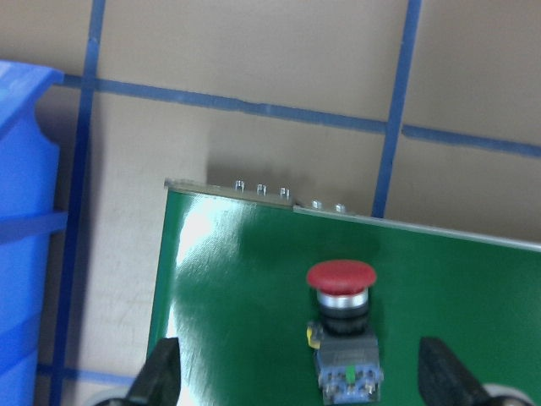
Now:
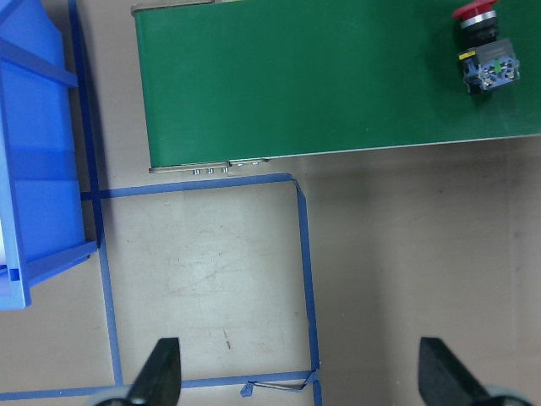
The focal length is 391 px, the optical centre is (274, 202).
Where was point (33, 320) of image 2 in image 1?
out of view
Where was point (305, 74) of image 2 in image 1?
[394, 336]
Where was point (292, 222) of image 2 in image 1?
out of view
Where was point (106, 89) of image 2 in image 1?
[105, 237]
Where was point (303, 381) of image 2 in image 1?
out of view
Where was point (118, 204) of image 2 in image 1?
[86, 390]
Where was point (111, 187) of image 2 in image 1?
[81, 366]
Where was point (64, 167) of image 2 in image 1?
[19, 344]
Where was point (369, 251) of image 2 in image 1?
out of view
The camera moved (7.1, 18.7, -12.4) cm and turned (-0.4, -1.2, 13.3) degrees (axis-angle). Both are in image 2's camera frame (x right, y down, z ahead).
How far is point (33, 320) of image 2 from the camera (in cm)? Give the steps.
Match in image 1: out of view, so can't triangulate
Estimated depth: about 47.1 cm
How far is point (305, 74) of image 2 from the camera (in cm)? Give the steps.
Match in image 1: (394, 336)
Lens distortion: small
Corrected for the turn = (394, 336) rotated by (0.4, 1.2, -13.3) degrees = (430, 302)
Disparity in y = 302 - 74 = 228 px
Pixels from centre = 302 - 202 = 100 px
Depth = (focal length * move down - pixels from centre * move ahead) / disparity = (391 * 18.7 - 100 * (-12.4)) / 228 = (7311.7 - (-1240)) / 228 = 8551.7 / 228 = 37.5 cm
